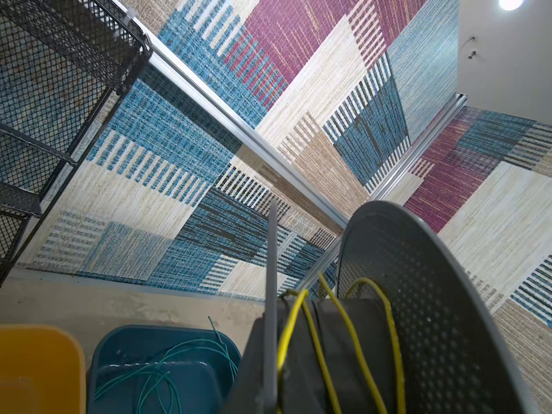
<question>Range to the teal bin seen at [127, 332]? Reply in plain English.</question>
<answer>Around 337mm.</answer>
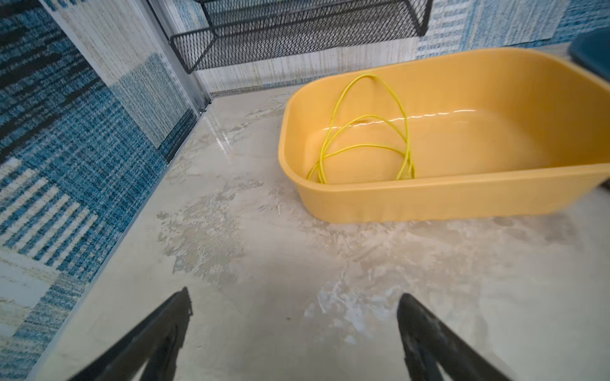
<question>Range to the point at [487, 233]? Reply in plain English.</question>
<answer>Around 171mm.</answer>
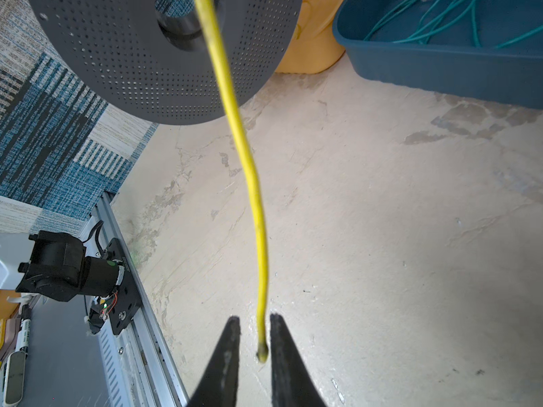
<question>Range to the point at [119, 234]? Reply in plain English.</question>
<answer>Around 504mm.</answer>
